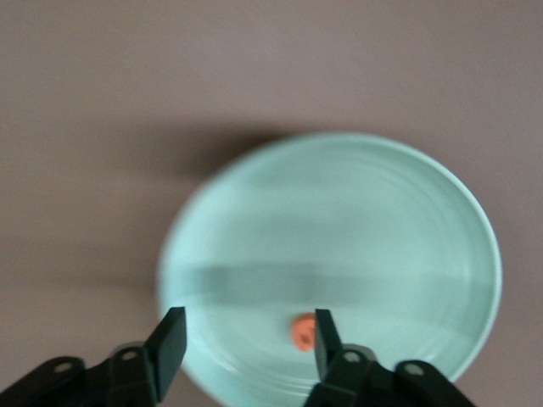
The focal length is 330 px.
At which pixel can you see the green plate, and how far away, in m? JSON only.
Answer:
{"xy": [339, 220], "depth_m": 0.202}

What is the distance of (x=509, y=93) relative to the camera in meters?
0.185

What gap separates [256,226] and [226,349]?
0.090 meters

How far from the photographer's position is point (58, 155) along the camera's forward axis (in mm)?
196

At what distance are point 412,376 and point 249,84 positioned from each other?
0.158 meters

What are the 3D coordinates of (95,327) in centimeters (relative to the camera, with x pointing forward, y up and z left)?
(22.9, -8.6, 12.5)

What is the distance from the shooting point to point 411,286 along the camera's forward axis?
0.213 metres

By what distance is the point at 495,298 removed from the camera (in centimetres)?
19.3

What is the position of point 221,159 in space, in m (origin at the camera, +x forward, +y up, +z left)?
(0.196, 0.027, 0.031)

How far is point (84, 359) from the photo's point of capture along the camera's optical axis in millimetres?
236

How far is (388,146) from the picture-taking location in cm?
17.3

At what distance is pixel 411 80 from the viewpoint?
184 mm

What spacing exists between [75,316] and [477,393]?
29.7cm

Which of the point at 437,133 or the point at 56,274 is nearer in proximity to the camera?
the point at 437,133

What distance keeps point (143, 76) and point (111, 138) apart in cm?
4.1

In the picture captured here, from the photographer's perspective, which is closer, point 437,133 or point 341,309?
point 437,133

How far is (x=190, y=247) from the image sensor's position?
19.5 centimetres

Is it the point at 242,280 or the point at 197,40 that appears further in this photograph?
the point at 242,280
